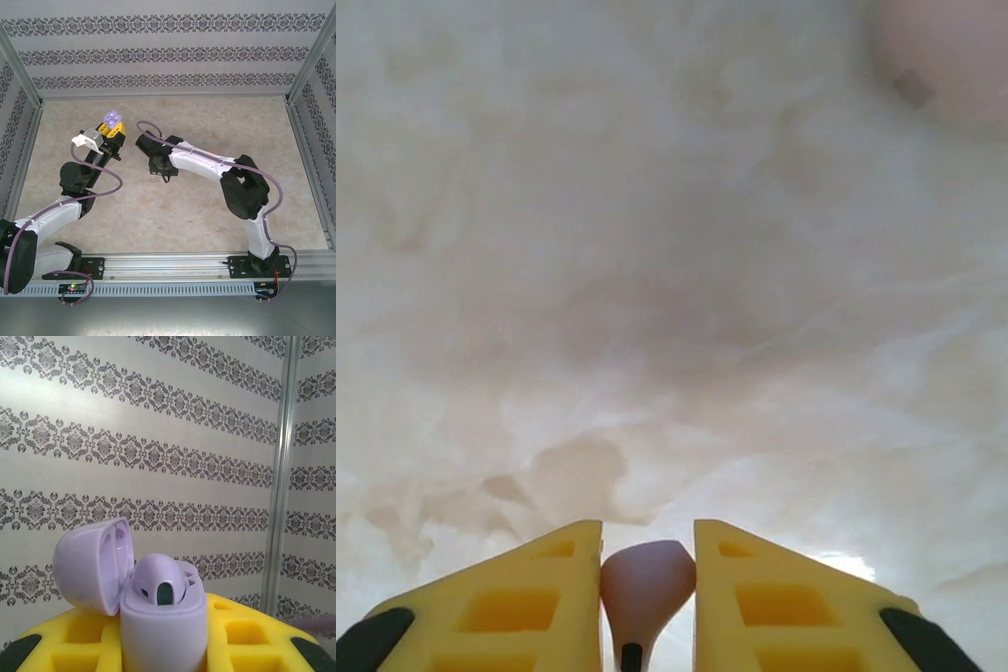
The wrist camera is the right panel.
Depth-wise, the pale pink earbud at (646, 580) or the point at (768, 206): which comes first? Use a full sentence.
Comparing how far the pale pink earbud at (646, 580) and the point at (768, 206) are from the camera, the nearer is the pale pink earbud at (646, 580).
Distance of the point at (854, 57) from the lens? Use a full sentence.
The depth of the point at (854, 57) is 13.5 cm.
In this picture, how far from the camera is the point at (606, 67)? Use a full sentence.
The point at (606, 67) is at a depth of 13.6 cm.
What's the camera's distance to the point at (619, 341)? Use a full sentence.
The depth at the point at (619, 341) is 14.3 cm.
